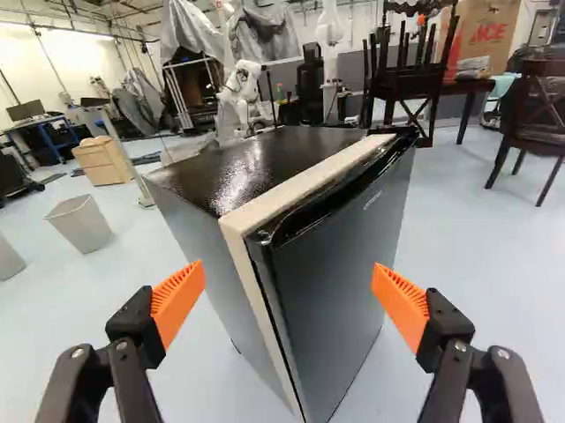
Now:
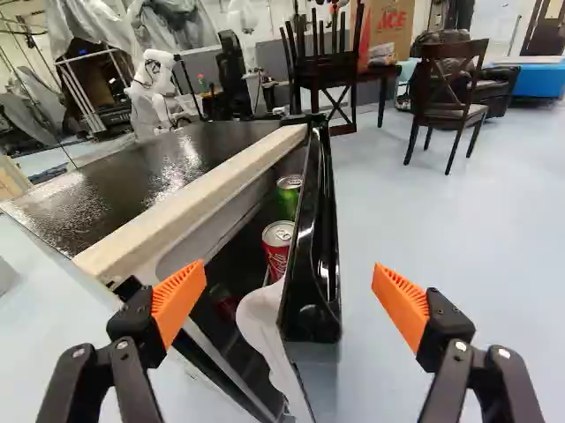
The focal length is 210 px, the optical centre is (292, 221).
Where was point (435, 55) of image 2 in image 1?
[539, 73]
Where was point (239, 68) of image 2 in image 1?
[317, 78]
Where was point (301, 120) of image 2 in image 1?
[389, 130]
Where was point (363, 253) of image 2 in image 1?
[422, 276]
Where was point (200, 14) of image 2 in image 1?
[287, 28]
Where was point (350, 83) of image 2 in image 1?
[431, 96]
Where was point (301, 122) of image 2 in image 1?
[389, 133]
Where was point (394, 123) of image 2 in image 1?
[477, 141]
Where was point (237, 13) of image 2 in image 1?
[325, 27]
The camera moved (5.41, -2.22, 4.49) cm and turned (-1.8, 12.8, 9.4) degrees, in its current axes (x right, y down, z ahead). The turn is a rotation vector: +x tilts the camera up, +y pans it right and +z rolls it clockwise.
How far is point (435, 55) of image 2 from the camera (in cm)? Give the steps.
In image 1: (539, 73)
Lens distortion: too large to triangulate
Estimated depth ≈ 140.2 cm
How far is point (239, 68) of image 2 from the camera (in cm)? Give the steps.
In image 1: (317, 78)
Lens distortion: small
With the camera's turn undone = (317, 78) rotated by (1.8, -12.8, -9.4) degrees = (245, 68)
Shift in x = 245 − 239 = 6 px, too small to triangulate
Estimated depth ≈ 211.3 cm
